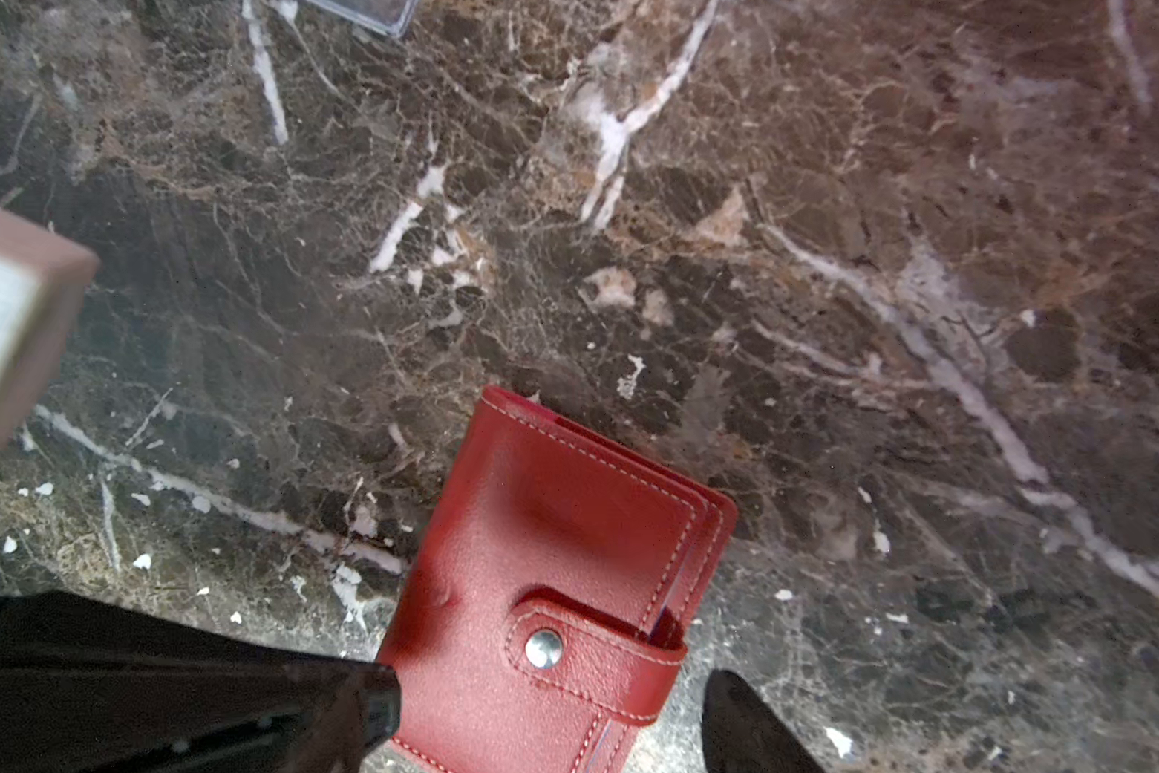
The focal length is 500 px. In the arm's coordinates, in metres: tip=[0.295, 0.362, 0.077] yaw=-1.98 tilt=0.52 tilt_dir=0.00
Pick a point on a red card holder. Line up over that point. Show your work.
Red card holder: pixel (577, 540)
Spot straight below the gripper: (565, 612)
Offset right in the picture ~ 0.003 m
Offset up in the picture ~ 0.019 m
Picture right, in the arm's axes = (cos(yaw), sin(yaw)) = (cos(-1.98), sin(-1.98)) = (-0.398, -0.917)
Picture up, in the arm's axes = (-sin(yaw), cos(yaw)) = (0.917, -0.398)
Move = offset right * picture right + offset up * picture up = 0.003 * (-0.398, -0.917) + 0.019 * (0.917, -0.398) = (0.016, -0.010) m
New position = tip + move = (0.295, 0.362) + (0.016, -0.010) = (0.311, 0.352) m
Distance to move = sqrt(0.016**2 + (-0.010)**2) = 0.019 m
Lined up before moving (within 0.02 m)? 0.019 < 0.02, so yes
